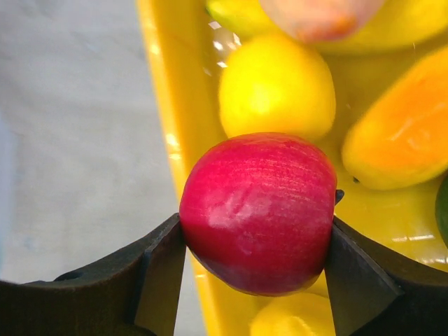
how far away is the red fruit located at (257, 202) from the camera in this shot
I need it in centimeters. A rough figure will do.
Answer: About 11 cm from the camera.
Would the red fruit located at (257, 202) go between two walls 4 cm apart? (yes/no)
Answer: No
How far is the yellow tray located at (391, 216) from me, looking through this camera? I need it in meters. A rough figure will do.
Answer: Depth: 0.23 m.
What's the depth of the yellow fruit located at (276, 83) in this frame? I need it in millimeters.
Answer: Close to 165 mm.
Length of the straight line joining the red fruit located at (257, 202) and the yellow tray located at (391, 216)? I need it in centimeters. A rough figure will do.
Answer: roughly 16 cm
